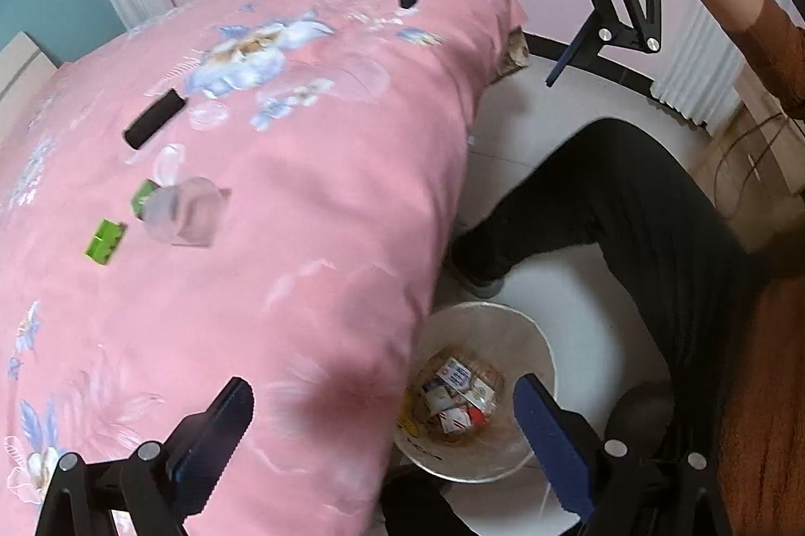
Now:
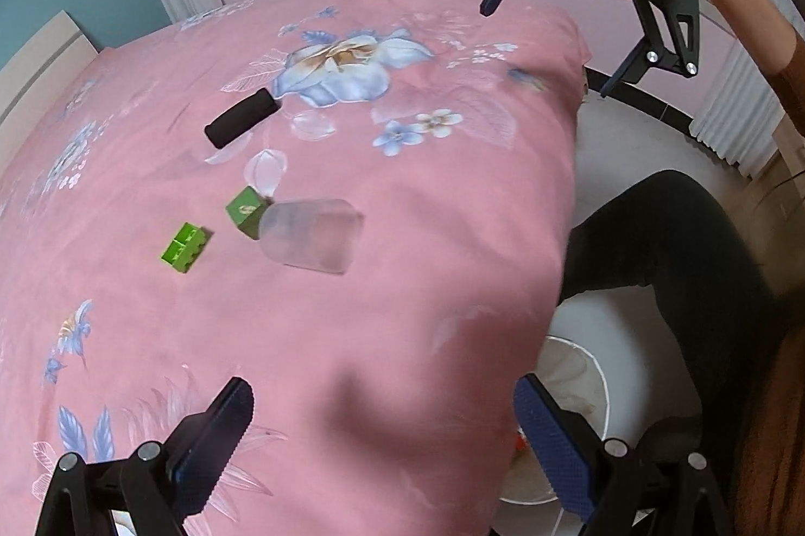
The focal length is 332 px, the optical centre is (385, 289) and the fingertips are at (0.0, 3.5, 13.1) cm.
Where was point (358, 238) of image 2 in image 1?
[223, 212]
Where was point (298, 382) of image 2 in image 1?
[172, 348]
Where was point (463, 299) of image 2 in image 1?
[302, 255]
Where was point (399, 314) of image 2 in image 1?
[244, 276]
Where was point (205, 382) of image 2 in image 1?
[114, 358]
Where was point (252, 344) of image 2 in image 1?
[145, 319]
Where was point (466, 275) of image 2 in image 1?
[309, 232]
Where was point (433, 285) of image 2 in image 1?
[277, 245]
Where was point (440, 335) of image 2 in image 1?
[273, 292]
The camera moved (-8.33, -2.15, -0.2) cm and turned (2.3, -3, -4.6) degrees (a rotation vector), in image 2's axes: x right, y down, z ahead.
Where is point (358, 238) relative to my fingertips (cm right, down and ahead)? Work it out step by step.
In image 1: (223, 212)
Lens distortion: too large to triangulate
Depth: about 23.0 cm
Right of the camera = (x - centre x) * depth / focal length = (358 - 385) * 23.0 / 332 = -1.9 cm
Down from the camera = (y - centre y) * depth / focal length = (238 - 289) * 23.0 / 332 = -3.5 cm
Offset = (right, down, depth) - fingertips = (-1.9, -3.5, 23.0) - (0.0, 3.5, 13.1) = (-1.9, -7.0, 9.9) cm
Would the fingertips close on that exact spot? no
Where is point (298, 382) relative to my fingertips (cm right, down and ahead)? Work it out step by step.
In image 1: (172, 348)
Lens distortion: too large to triangulate
Depth: about 19.6 cm
Right of the camera: about -5.4 cm
Down from the camera: about 5.8 cm
Offset = (right, down, depth) - fingertips = (-5.4, 5.8, 19.6) - (0.0, 3.5, 13.1) = (-5.4, 2.3, 6.5) cm
Would the fingertips close on that exact spot? no
